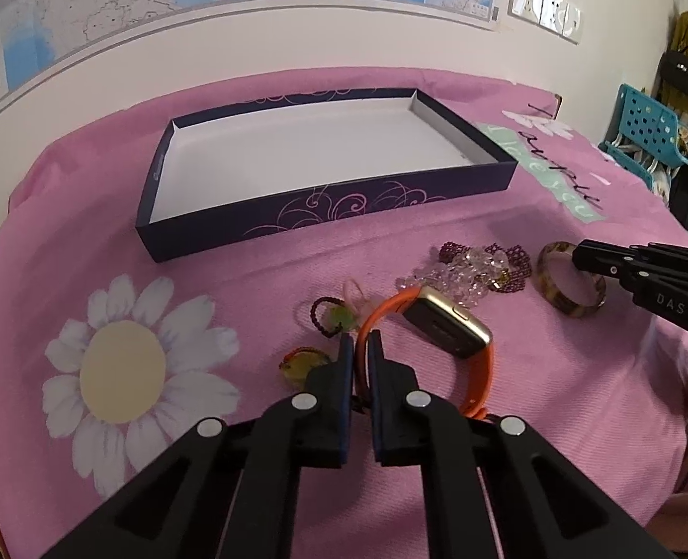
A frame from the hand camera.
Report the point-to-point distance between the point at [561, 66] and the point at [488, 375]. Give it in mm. 733 mm.
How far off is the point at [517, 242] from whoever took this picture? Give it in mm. 203 mm.
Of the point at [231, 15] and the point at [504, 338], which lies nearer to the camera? The point at [504, 338].
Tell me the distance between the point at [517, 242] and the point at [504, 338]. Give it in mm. 88 mm.
